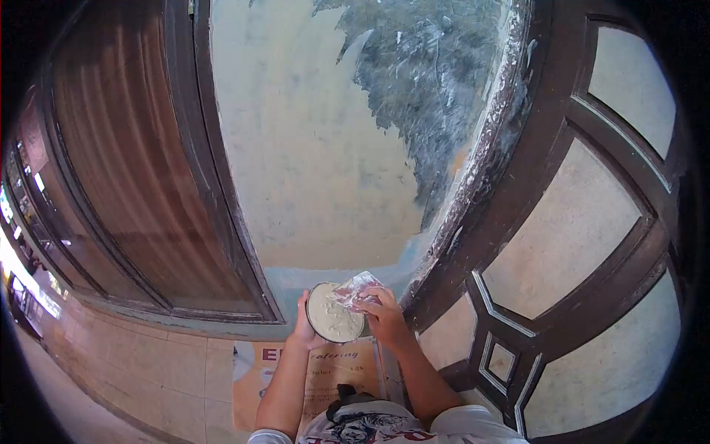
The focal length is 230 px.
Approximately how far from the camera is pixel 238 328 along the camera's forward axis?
1133 mm

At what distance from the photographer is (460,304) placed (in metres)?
0.692

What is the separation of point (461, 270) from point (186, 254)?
1.309 metres

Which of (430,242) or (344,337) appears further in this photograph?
(430,242)

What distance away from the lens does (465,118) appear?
41.6 centimetres

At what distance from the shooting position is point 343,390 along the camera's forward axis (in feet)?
3.806

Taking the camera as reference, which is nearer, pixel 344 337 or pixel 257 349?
pixel 344 337

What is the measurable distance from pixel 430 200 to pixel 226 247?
63.6cm

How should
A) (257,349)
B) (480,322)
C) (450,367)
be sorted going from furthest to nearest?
(257,349) → (450,367) → (480,322)

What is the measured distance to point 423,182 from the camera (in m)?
0.545

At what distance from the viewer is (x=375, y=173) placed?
20.22 inches

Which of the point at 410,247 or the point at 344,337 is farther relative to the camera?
the point at 410,247

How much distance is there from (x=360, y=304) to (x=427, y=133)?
0.391 m

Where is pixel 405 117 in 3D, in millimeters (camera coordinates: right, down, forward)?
(120, -221, 416)

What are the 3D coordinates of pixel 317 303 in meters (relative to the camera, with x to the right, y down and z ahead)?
(-0.064, 0.170, 0.477)

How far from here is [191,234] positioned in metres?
0.952

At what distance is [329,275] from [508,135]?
71.4 centimetres

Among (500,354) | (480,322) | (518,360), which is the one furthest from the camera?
(480,322)

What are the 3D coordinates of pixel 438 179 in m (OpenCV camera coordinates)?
(0.236, -0.119, 0.541)

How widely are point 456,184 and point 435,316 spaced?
58.3cm

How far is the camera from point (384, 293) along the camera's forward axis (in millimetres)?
441

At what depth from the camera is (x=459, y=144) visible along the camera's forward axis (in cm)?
46.8

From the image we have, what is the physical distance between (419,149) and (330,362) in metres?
1.388
